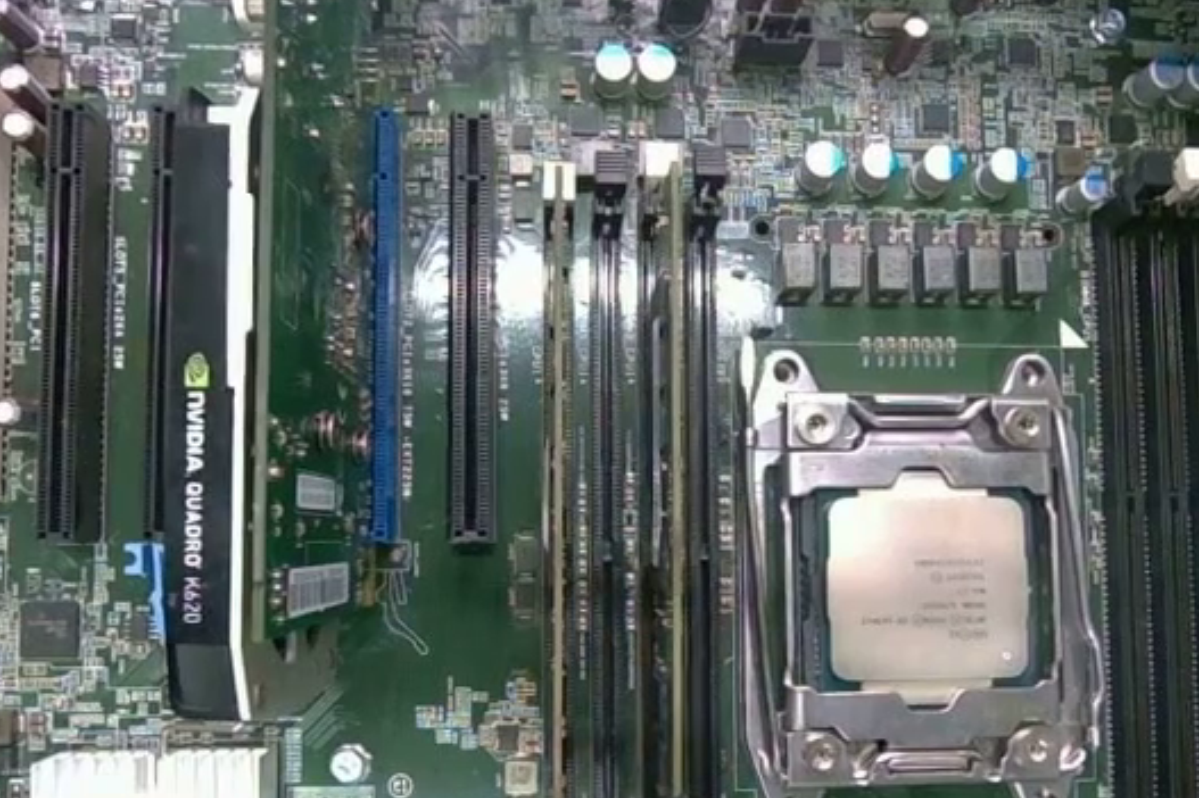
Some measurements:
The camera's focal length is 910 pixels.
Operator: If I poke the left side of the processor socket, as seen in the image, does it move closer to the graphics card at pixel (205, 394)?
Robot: no
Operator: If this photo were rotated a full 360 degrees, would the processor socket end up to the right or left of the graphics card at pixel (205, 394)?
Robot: right
